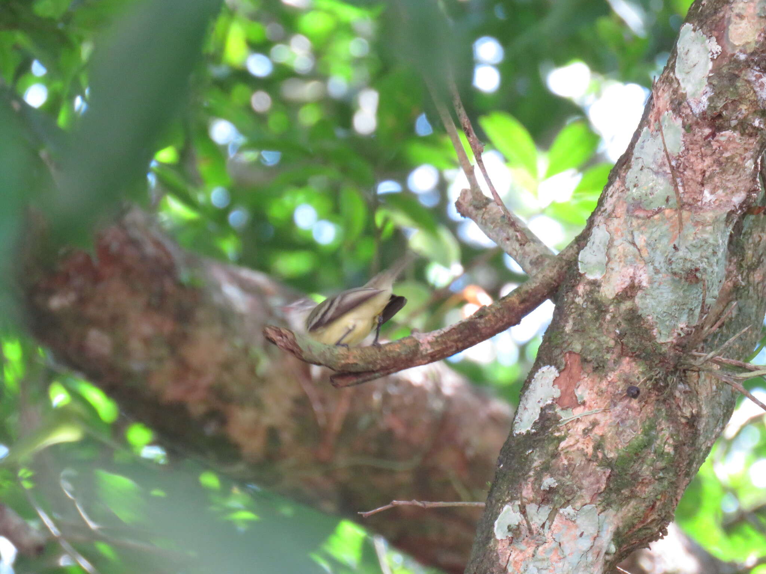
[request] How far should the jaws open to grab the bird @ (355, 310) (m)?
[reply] ~0.051 m
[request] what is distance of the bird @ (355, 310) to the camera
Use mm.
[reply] ~833 mm
